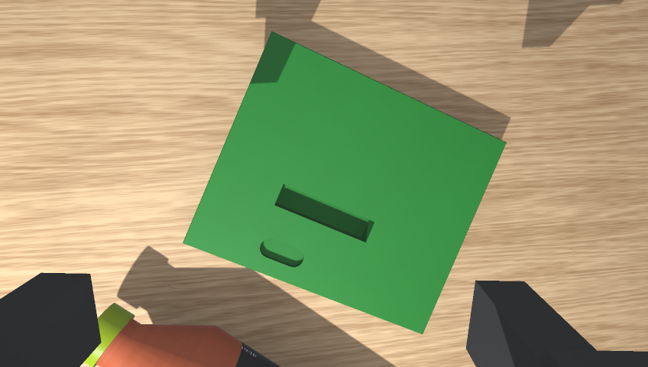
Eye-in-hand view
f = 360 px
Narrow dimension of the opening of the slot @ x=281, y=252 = 0.012 meters
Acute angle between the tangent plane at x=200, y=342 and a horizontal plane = 75°
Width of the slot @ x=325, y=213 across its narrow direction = 0.014 meters
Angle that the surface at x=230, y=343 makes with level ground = 90°
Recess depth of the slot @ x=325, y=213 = 0.013 meters
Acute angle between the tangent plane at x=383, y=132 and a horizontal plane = 0°
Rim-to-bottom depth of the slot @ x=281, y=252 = 0.004 meters
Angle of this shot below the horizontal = 83°
